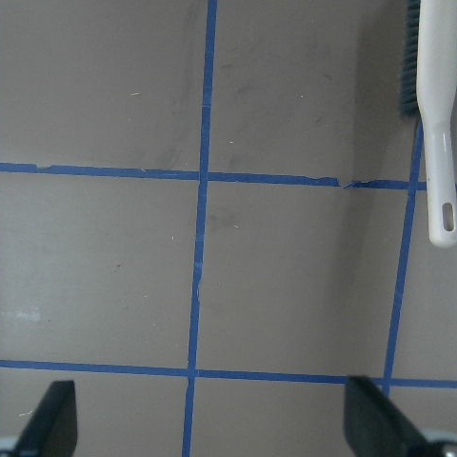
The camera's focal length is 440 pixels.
Along the tool axis, the white brush handle at <441, 14> sits beyond the tool tip by 286 mm.
The lateral shift required before the jaws line up with the white brush handle at <441, 14> is 239 mm right.
In the wrist camera frame, the gripper points at the white brush handle at <441, 14> by going up.
